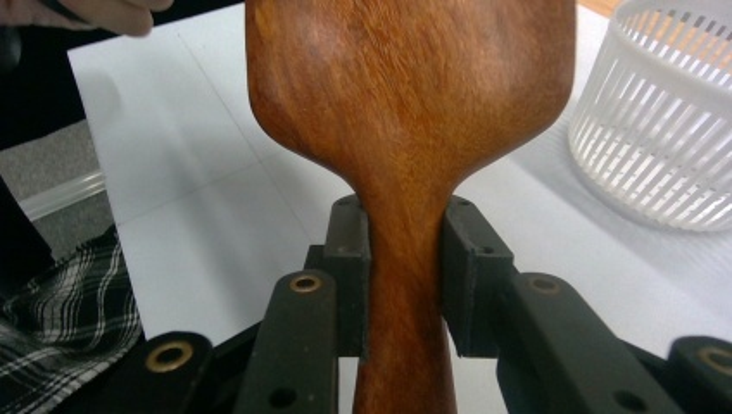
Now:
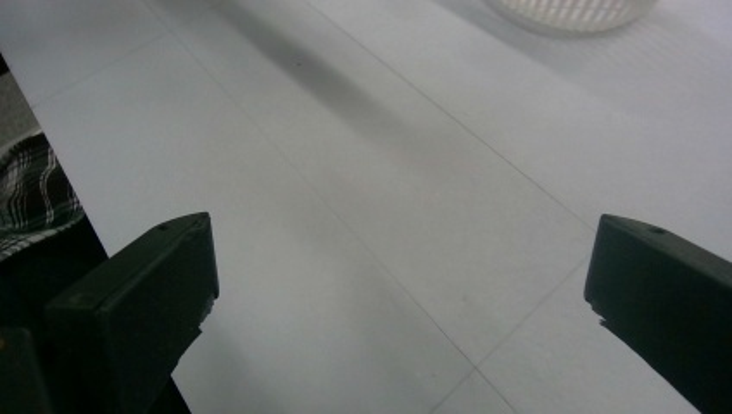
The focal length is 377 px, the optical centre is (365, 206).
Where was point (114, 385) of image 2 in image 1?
on the gripper
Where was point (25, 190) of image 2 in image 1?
[81, 293]
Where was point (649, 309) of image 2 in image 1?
on the gripper
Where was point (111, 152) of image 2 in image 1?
[186, 291]
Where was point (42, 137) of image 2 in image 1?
[110, 237]
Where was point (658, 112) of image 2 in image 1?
out of view
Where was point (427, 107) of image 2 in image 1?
hidden
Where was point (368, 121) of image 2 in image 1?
hidden
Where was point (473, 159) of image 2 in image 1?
hidden
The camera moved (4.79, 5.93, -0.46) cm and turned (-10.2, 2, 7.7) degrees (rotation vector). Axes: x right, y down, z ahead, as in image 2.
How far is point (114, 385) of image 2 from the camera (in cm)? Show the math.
Same point in image 1: it moves with the camera, so can't triangulate
Depth ≈ 5.7 cm
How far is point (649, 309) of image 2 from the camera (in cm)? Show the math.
Same point in image 1: it moves with the camera, so can't triangulate
Depth ≈ 7.6 cm
